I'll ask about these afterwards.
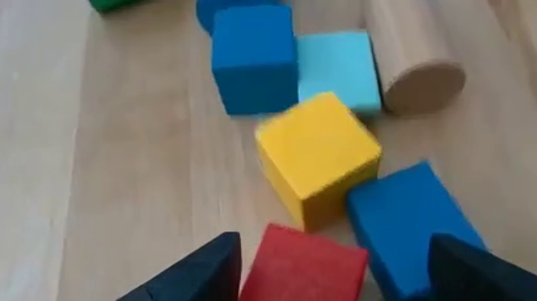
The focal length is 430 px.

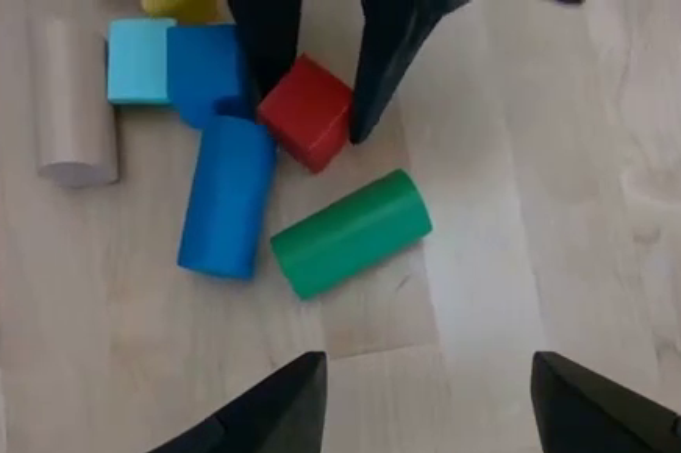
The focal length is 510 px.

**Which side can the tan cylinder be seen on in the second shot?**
left

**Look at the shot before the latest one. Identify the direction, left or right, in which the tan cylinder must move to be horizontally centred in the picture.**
left

